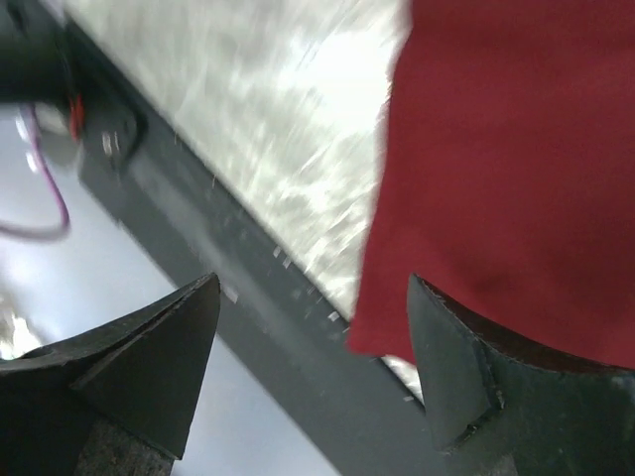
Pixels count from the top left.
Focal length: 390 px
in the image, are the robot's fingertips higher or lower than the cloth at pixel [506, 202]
lower
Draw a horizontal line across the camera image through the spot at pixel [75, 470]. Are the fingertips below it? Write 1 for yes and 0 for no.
0
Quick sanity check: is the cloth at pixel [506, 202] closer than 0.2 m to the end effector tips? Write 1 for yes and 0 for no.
1
